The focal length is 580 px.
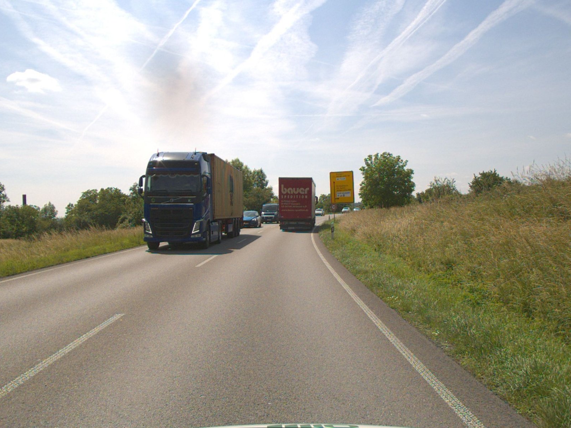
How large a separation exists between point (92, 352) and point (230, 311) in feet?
9.45

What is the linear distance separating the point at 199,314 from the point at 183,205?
1549 cm

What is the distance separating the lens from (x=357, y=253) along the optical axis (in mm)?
19375

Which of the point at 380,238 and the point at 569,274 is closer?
the point at 569,274

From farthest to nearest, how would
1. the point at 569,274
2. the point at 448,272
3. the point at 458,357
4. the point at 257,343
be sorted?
the point at 448,272 → the point at 569,274 → the point at 257,343 → the point at 458,357

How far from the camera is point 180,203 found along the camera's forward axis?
23.7 m

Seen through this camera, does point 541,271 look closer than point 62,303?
Yes

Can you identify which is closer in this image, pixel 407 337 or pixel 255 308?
pixel 407 337

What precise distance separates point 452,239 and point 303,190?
91.4ft

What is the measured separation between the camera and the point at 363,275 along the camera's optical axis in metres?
13.8

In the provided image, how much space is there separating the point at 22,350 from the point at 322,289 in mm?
6288

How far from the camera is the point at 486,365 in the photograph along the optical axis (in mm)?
5717

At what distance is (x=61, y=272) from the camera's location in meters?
14.7

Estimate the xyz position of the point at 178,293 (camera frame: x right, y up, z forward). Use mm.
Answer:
(-2029, -1427, 10916)

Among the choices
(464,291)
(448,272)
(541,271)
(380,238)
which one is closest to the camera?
(541,271)

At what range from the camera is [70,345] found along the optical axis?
6532 mm

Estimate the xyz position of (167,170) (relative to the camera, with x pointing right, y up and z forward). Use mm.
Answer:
(-4903, 1717, 23837)

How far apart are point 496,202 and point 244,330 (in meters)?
9.79

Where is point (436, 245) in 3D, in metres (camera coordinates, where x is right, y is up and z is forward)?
(4.50, -0.90, 17.15)

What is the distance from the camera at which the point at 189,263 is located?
55.9ft

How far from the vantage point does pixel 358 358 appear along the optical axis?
5.95 m

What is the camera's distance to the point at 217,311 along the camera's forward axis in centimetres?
894

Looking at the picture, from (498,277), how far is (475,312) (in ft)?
7.14
